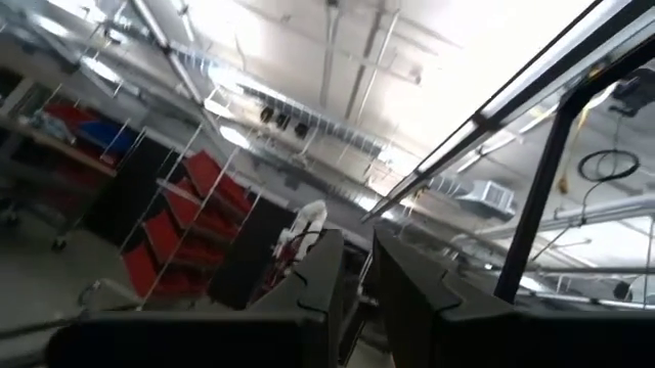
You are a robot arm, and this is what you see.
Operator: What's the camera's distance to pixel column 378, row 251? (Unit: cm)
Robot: 9.4 cm.
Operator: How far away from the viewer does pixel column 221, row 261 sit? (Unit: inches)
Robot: 146.7 in.
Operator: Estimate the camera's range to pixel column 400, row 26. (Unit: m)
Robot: 2.448 m.
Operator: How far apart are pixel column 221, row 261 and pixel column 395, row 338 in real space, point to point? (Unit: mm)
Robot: 3930 mm.
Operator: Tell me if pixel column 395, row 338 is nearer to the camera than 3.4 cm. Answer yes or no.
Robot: No.
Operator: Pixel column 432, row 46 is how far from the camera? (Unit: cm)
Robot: 247.6 cm.
